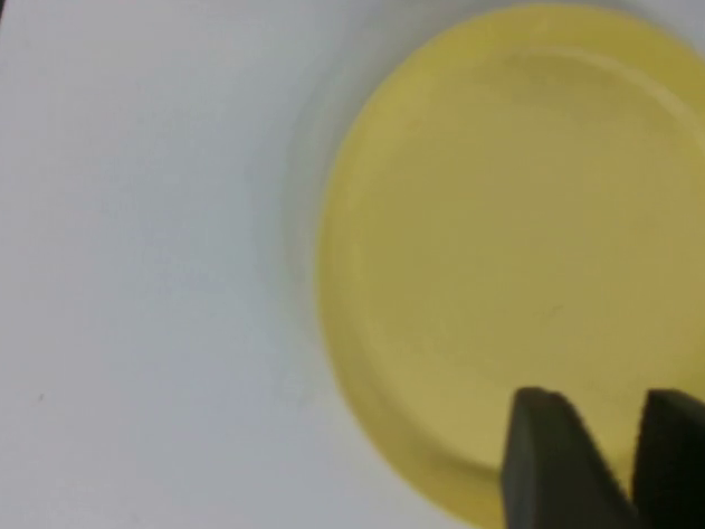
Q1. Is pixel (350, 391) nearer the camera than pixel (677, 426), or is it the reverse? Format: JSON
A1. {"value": "pixel (677, 426)"}

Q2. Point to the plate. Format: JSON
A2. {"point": [518, 242]}

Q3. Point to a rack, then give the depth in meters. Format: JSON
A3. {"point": null, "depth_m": null}

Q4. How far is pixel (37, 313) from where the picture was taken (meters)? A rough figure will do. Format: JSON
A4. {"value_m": 0.24}

